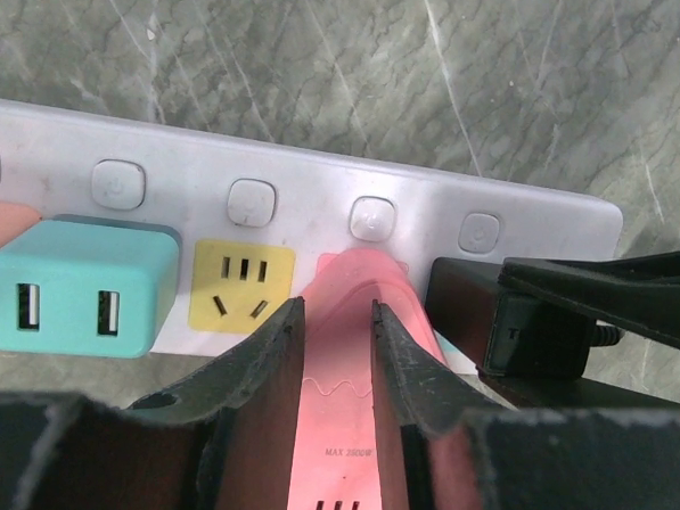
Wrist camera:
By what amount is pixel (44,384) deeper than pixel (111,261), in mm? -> 81
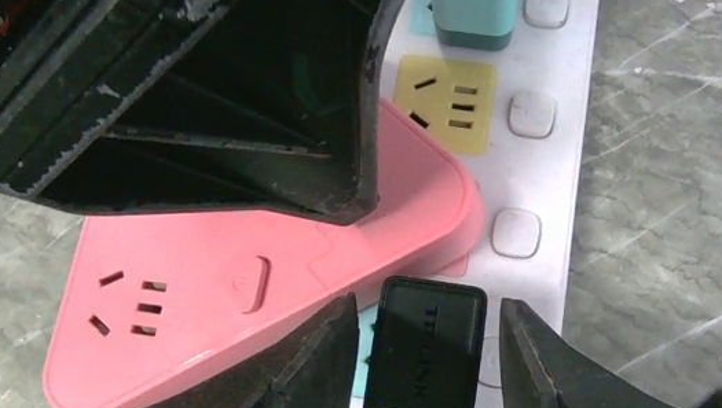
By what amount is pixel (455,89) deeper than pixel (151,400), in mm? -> 34
